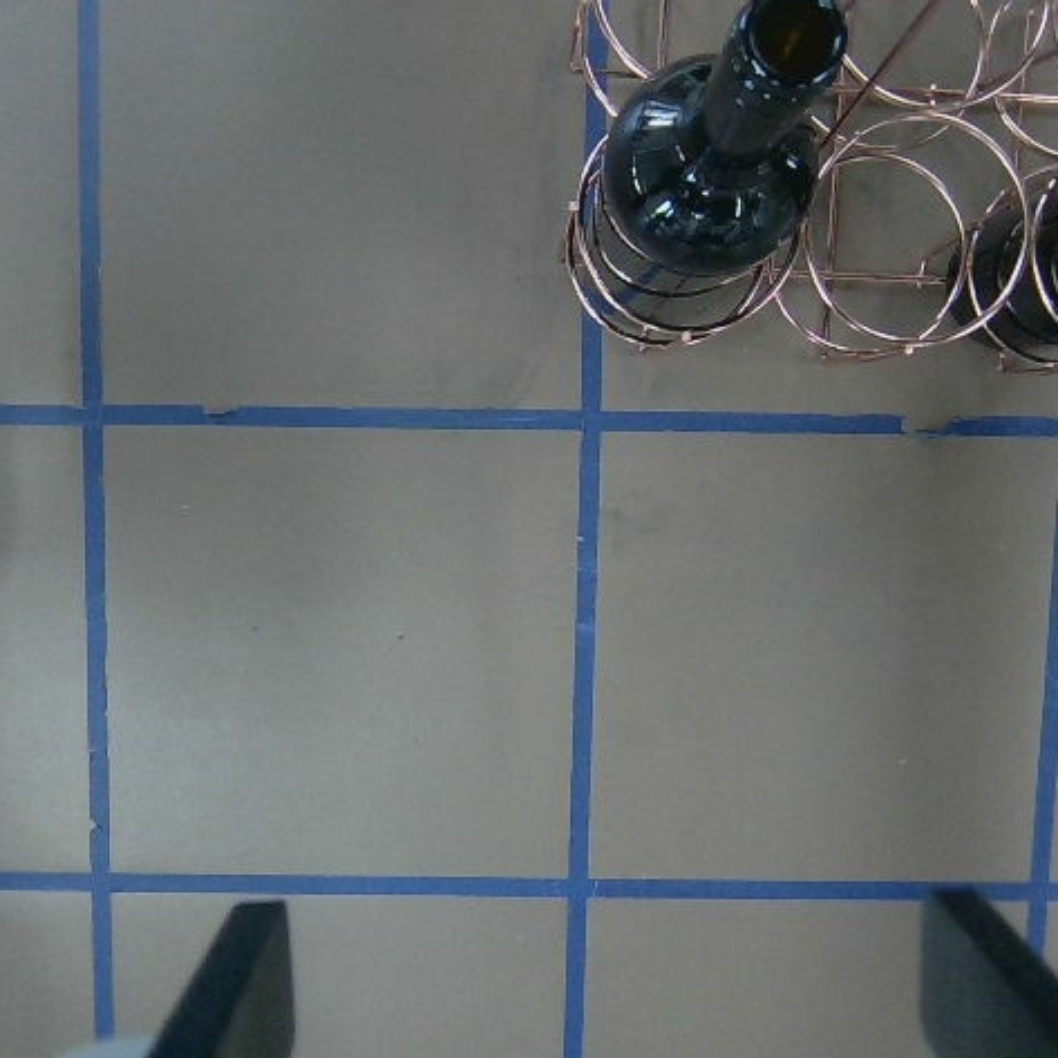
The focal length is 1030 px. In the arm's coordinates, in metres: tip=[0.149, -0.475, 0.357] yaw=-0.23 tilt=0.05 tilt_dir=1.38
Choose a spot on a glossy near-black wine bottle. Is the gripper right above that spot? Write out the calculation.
Glossy near-black wine bottle: pixel (707, 168)
Where the gripper would land: (550, 623)
Gap right in the image ~ 0.047 m
Gap up in the image ~ 0.165 m
Image right, in the arm's axes = (cos(yaw), sin(yaw)) = (cos(-0.23), sin(-0.23)) = (0.974, -0.228)
Image up, in the arm's axes = (-sin(yaw), cos(yaw)) = (0.228, 0.974)
Move = gap right * image right + gap up * image up = 0.047 * (0.974, -0.228) + 0.165 * (0.228, 0.974) = (0.083, 0.150) m
New position = tip + move = (0.149, -0.475) + (0.083, 0.150) = (0.232, -0.325) m
Length of the move = sqrt(0.083**2 + 0.150**2) = 0.171 m
Lined up (within 0.02 m)? 0.171 >= 0.02, so no
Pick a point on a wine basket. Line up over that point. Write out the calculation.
Wine basket: pixel (866, 285)
Where the gripper would land: (550, 623)
Gap right in the image ~ 0.157 m
Gap up in the image ~ 0.164 m
Image right, in the arm's axes = (cos(yaw), sin(yaw)) = (cos(-0.23), sin(-0.23)) = (0.974, -0.228)
Image up, in the arm's axes = (-sin(yaw), cos(yaw)) = (0.228, 0.974)
Move = gap right * image right + gap up * image up = 0.157 * (0.974, -0.228) + 0.164 * (0.228, 0.974) = (0.190, 0.124) m
New position = tip + move = (0.149, -0.475) + (0.190, 0.124) = (0.339, -0.351) m
Length of the move = sqrt(0.190**2 + 0.124**2) = 0.227 m
Lined up already (within 0.02 m)? 0.227 >= 0.02, so no
